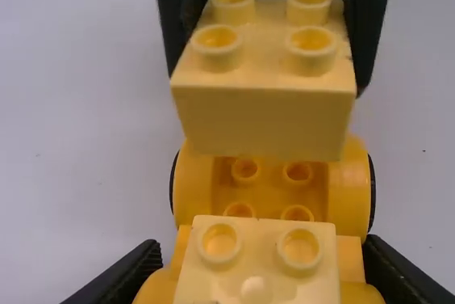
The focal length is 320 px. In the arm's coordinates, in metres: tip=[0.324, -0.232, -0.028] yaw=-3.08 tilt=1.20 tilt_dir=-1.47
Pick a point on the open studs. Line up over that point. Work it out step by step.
Open studs: at (272, 190)
Going straight down, the gripper lands at: (260, 255)
Offset right in the image ≈ 0.005 m
Offset up in the image ≈ 0.012 m
Image right, in the arm's axes = (cos(yaw), sin(yaw)) = (cos(-3.08), sin(-3.08)) = (-0.998, -0.062)
Image up, in the arm's axes = (-sin(yaw), cos(yaw)) = (0.062, -0.998)
Move = offset right * image right + offset up * image up = 0.005 * (-0.998, -0.062) + 0.012 * (0.062, -0.998) = (-0.004, -0.012) m
Target = tip + move = (0.324, -0.232) + (-0.004, -0.012) = (0.320, -0.244) m
Length of the move = sqrt((-0.004)^2 + (-0.012)^2) = 0.013 m
Already lined up (within 0.02 m)? 0.013 < 0.02, so yes
